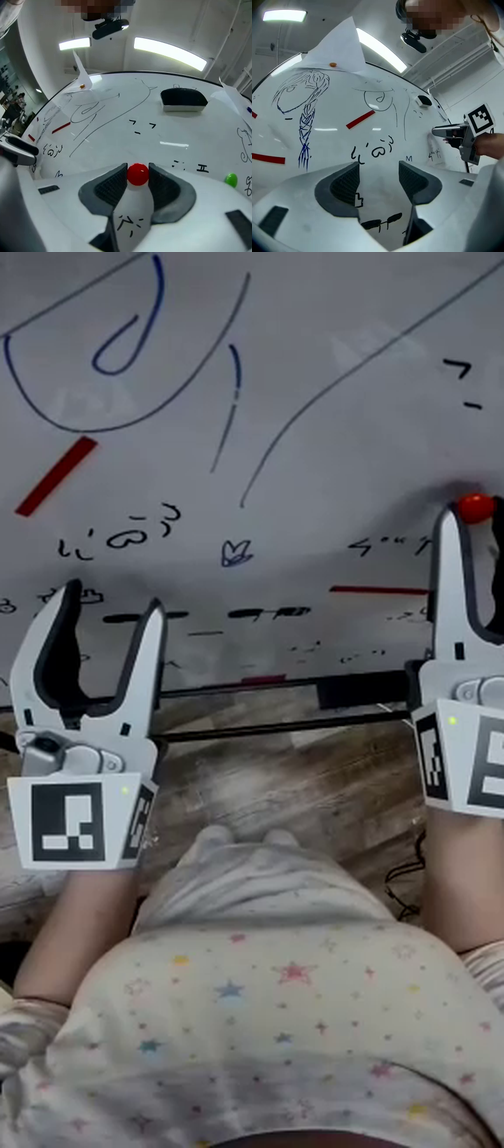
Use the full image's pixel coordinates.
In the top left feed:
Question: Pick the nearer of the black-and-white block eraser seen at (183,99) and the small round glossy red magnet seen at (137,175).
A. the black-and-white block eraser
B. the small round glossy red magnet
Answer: B

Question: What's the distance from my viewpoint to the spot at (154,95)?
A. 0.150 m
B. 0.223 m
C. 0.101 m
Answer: B

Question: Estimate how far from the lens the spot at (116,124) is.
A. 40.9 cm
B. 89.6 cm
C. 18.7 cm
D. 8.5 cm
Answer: C

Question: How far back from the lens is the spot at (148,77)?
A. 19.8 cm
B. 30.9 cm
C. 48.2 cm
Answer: B

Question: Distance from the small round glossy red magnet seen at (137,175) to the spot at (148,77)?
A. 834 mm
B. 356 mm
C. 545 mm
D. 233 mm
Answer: B

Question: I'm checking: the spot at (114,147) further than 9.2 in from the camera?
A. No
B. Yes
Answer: A

